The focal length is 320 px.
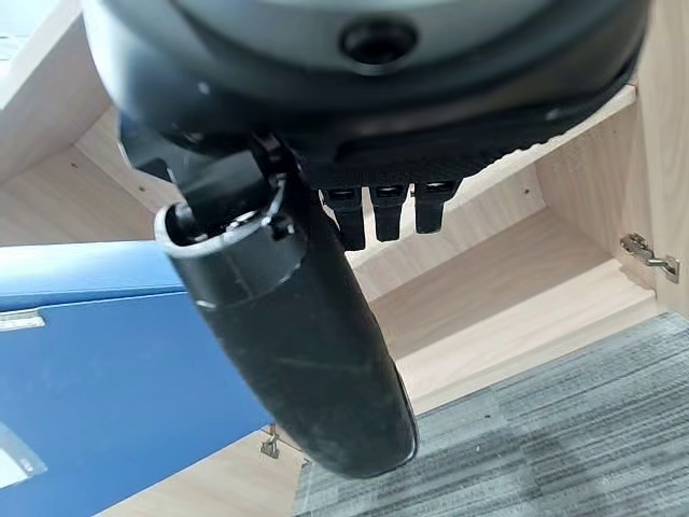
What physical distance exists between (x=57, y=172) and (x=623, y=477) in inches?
37.59

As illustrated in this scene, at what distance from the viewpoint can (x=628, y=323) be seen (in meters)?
0.496

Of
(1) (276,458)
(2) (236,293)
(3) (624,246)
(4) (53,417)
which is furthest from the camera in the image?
(1) (276,458)

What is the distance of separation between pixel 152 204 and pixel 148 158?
0.710m

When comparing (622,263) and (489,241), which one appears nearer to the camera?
(622,263)

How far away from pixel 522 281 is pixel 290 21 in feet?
2.114

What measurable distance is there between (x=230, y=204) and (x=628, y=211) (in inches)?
22.33

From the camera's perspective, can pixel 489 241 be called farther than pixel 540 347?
Yes

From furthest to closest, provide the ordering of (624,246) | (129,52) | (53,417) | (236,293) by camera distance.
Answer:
1. (624,246)
2. (53,417)
3. (236,293)
4. (129,52)

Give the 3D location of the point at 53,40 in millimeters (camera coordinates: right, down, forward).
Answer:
(-245, -193, 272)

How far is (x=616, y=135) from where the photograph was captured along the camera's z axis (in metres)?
0.391

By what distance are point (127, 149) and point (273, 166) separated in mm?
28

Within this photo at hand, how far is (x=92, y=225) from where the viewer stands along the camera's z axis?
1.848 feet

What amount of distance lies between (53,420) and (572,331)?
0.613m

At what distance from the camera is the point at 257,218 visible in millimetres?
62

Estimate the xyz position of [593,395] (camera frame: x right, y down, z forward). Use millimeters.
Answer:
(381, 192, 498)

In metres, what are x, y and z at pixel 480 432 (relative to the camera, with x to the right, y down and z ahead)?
(0.234, 0.278, 0.560)

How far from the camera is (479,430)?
56.3 cm

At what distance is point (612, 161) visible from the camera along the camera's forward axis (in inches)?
16.55

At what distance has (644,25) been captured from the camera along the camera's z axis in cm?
4.8

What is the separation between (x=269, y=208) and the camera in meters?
0.062

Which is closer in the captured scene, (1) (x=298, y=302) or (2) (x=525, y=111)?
(2) (x=525, y=111)

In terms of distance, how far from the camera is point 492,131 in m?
0.054
